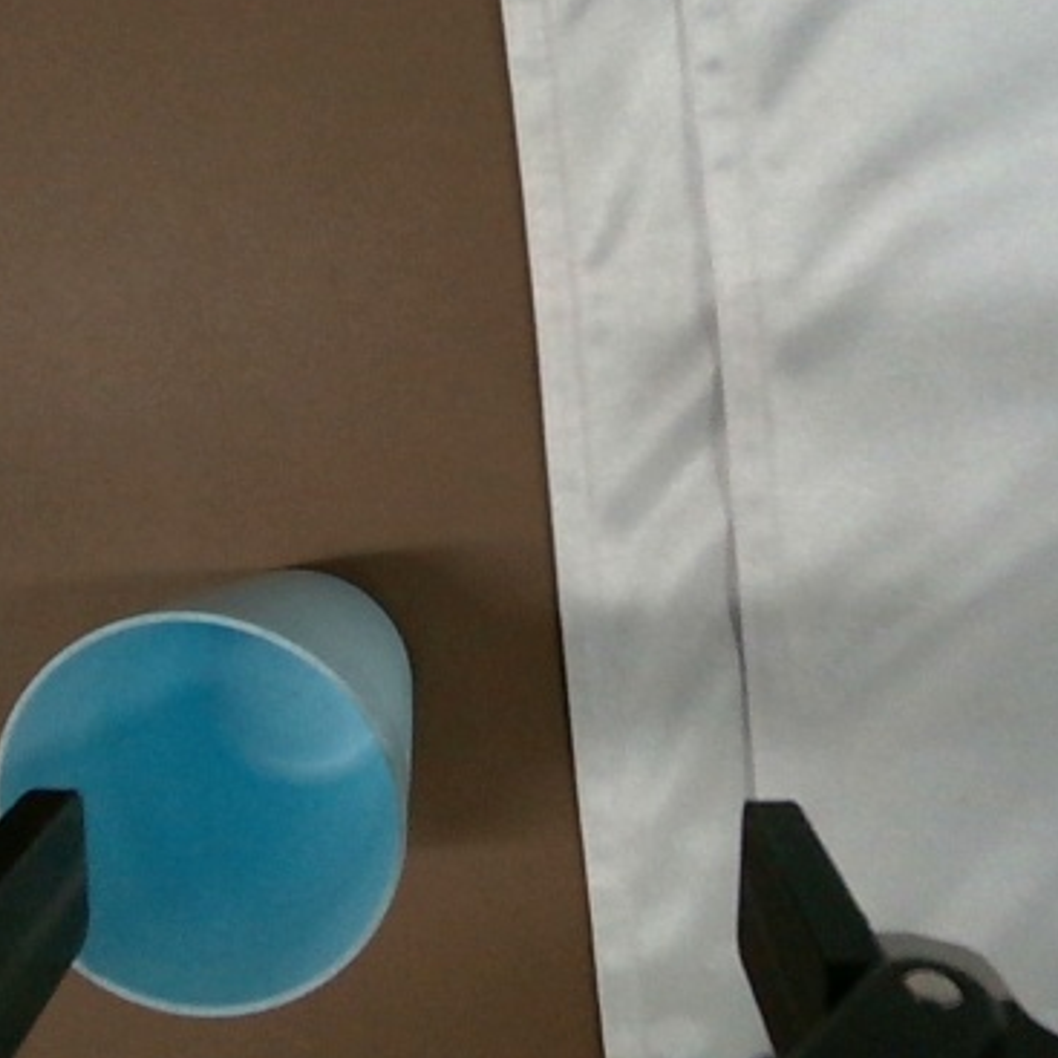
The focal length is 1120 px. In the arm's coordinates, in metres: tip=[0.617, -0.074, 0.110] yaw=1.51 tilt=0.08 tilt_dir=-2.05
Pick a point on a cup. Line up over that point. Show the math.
Cup: at (211, 805)
Where the gripper would land: (476, 651)
Error right in the image ≈ -0.061 m
Error up in the image ≈ -0.032 m
Image right, in the arm's axes = (cos(yaw), sin(yaw)) = (cos(1.51), sin(1.51)) = (0.061, 0.998)
Image up, in the arm's axes = (-sin(yaw), cos(yaw)) = (-0.998, 0.061)
Move = error right × image right + error up × image up = -0.061 × (0.061, 0.998) + (-0.032) × (-0.998, 0.061) = (0.028, -0.063) m
Target = tip + move = (0.617, -0.074) + (0.028, -0.063) = (0.645, -0.137) m
Distance to move = √(0.028² + (-0.063)²) = 0.069 m
Lined up before the move (within 0.02 m)? 0.069 ≥ 0.02, so no
